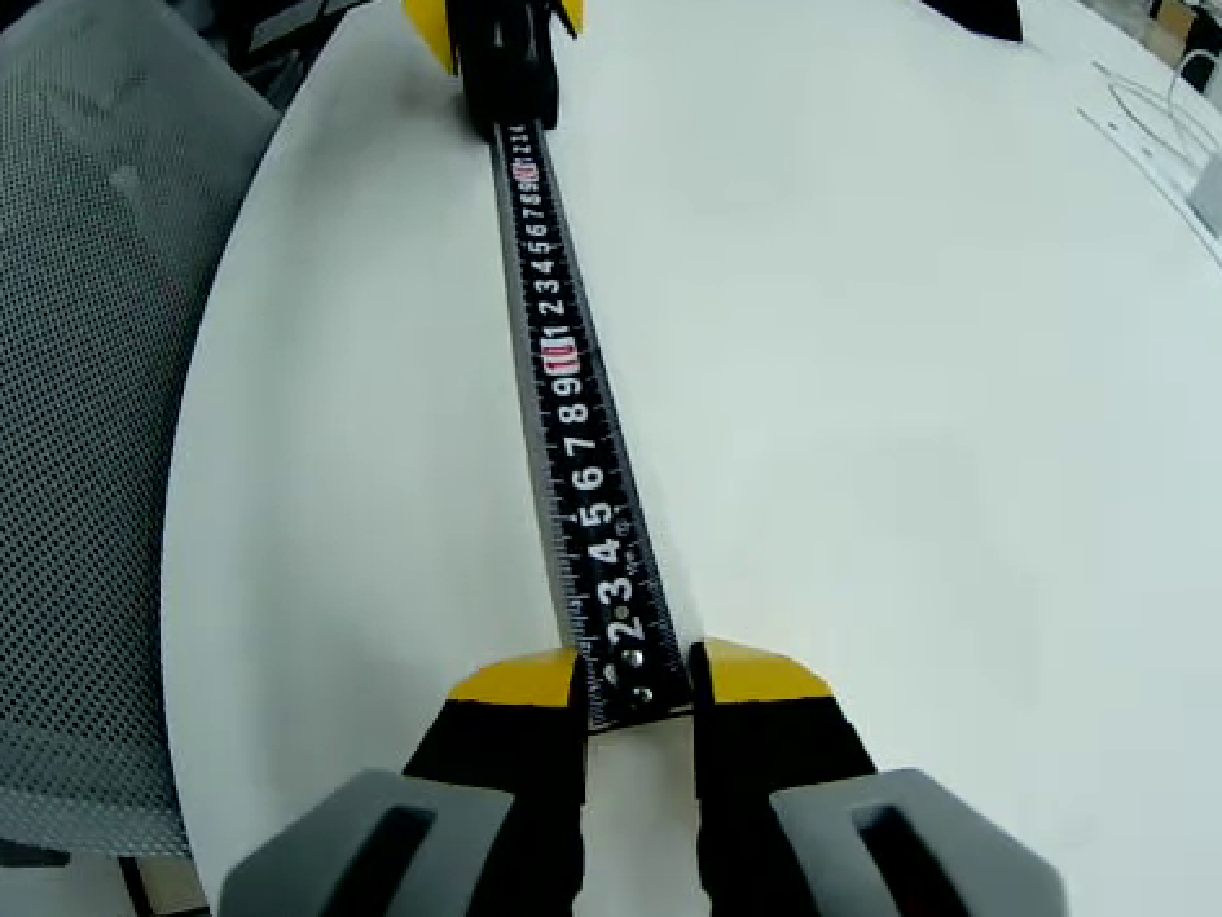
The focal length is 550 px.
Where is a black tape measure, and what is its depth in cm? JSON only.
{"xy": [607, 578], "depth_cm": 12.4}
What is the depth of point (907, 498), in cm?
14.2
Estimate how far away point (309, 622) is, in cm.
13.2
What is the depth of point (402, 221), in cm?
21.8
